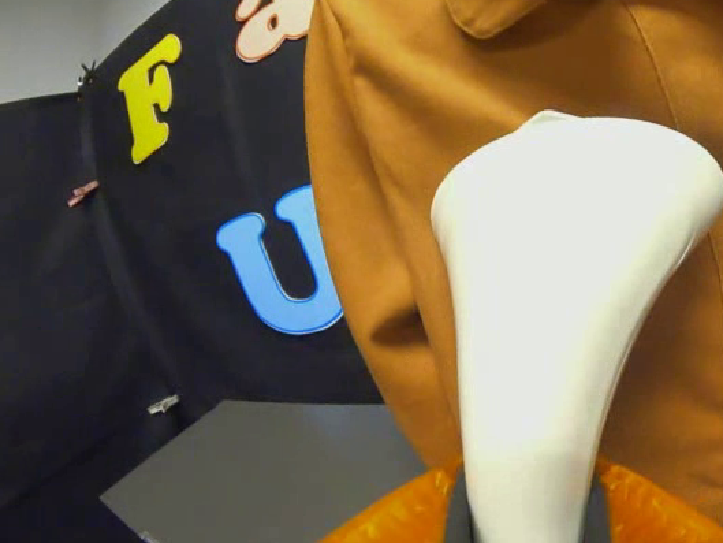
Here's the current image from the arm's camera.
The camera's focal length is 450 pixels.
### Pick the farther one: the spot at pixel <558, 441> or the table at <263, 472>.
the table at <263, 472>

### Give the depth of the spot at pixel <503, 97> relative to the camera. (in cm) Round it. Don't use digits.
sixteen centimetres

### What's the distance between the table at <263, 472> and the spot at pixel <694, 357> (cm)? Round it. Don't use digits.
forty-four centimetres

### distance camera the spot at pixel <196, 319>
(in cm) Round it. Don't use digits.
one hundred thirteen centimetres

### What's the range from the camera to the spot at pixel <391, 378> (cm)? Round it. Don't use digits.
twenty-two centimetres

### In this picture, how far from the camera is the spot at pixel <694, 357> (cm)? Round it. Don't use digits.
fourteen centimetres

### Distance of the spot at pixel <485, 71> relative to the spot at pixel <391, 378> (cm)? Round it. Don't use digits.
seventeen centimetres

